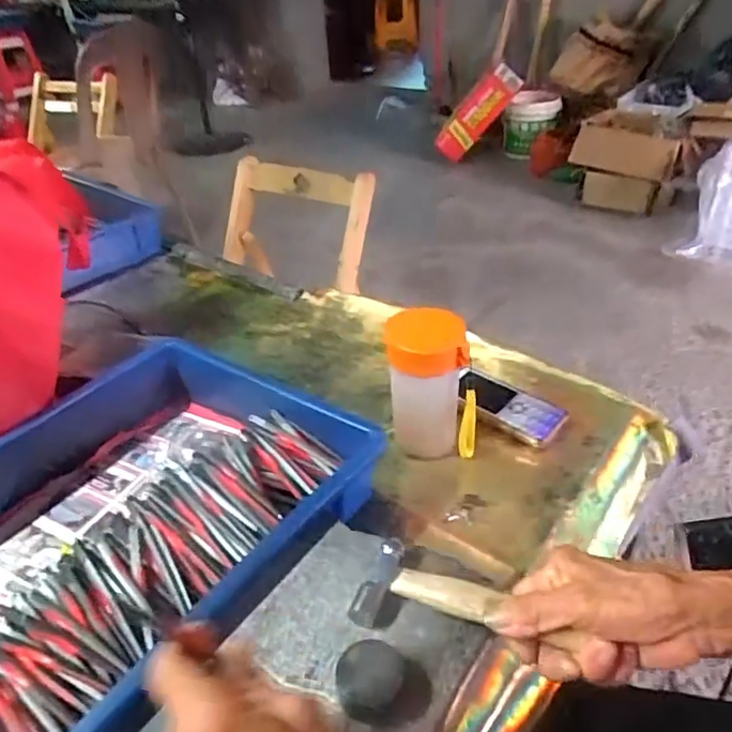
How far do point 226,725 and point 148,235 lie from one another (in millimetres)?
818

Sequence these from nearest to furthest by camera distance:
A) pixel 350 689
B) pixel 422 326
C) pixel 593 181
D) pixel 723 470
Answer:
pixel 350 689, pixel 422 326, pixel 723 470, pixel 593 181

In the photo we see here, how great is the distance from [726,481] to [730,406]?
239 mm

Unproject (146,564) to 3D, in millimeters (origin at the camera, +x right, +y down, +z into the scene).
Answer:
(-154, 139, 427)

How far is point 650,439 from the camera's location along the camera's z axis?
1.982 feet

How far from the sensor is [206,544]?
0.45 m

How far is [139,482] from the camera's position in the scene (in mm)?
565

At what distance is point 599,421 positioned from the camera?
0.60 m

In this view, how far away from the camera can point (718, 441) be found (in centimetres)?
132.3

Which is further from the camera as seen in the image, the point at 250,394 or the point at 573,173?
the point at 573,173

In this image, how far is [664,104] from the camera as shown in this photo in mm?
2484

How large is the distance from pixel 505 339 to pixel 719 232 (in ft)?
2.65

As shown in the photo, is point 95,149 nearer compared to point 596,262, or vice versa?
point 596,262

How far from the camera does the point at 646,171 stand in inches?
94.70

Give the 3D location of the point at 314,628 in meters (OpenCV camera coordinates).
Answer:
(-0.033, 0.166, 0.385)

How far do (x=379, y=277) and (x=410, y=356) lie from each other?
1.53 metres

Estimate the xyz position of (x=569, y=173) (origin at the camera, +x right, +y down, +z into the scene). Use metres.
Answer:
(0.825, -0.777, 2.467)

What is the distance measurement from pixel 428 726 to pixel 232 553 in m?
0.18

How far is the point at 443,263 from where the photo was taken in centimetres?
195.9

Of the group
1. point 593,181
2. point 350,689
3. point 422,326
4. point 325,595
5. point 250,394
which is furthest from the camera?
point 593,181

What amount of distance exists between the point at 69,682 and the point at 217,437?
0.28 meters

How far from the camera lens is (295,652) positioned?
0.37 m

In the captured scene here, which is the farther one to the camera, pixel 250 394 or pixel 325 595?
pixel 250 394
